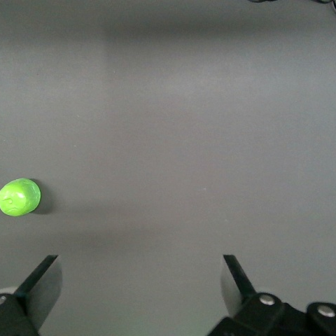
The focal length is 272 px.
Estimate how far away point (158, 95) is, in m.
0.557
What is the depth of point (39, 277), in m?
0.124
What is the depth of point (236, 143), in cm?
57.2
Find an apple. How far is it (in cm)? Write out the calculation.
Position in the image: (19, 197)
Opposite edges: (12, 180), (26, 213)
Size in the image = √((26 - 12)² + (213 - 180)²) = 36 px
Physical size ≈ 7.3 cm
Distance from the camera = focal length · physical size / size in the image = 272 · 7.3 / 36 = 55.2 cm
